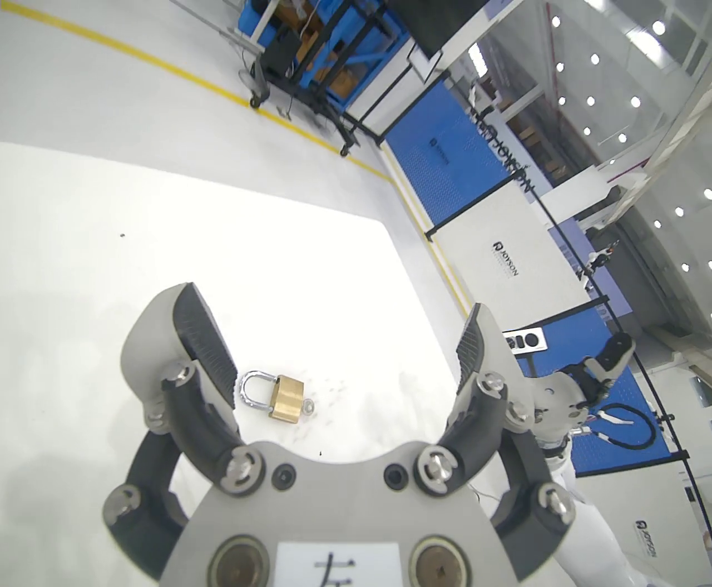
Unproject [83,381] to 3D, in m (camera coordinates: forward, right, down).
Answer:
(0.187, -0.198, 0.066)

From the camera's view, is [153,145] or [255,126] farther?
[255,126]

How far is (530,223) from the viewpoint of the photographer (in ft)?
8.680

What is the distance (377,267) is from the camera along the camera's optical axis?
58.2cm

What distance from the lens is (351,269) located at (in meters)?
0.509

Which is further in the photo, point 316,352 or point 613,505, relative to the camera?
point 613,505

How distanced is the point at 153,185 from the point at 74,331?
182 millimetres

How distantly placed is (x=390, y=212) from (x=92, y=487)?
2.874 m

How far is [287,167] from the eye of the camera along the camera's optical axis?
5.857 feet

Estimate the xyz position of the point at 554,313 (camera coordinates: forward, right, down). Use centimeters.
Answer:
(259.9, 209.9, 20.4)

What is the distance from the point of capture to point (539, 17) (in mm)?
4131

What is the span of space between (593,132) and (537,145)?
40.51 inches

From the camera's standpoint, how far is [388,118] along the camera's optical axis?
3361 mm

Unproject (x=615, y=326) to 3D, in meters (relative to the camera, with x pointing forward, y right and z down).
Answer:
(2.319, 2.501, 0.302)

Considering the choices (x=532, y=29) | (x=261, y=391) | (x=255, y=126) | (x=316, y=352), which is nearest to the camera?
(x=261, y=391)

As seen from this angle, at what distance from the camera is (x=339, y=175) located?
2306 millimetres

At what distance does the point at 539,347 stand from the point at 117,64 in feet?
6.544

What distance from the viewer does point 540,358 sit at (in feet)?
8.859

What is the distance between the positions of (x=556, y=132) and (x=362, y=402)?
7412mm

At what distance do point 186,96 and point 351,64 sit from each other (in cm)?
197.7

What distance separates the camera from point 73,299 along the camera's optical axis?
20.2 centimetres

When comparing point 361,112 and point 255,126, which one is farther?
point 361,112

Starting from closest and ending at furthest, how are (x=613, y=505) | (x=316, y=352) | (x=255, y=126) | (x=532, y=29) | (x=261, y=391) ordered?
(x=261, y=391), (x=316, y=352), (x=255, y=126), (x=613, y=505), (x=532, y=29)
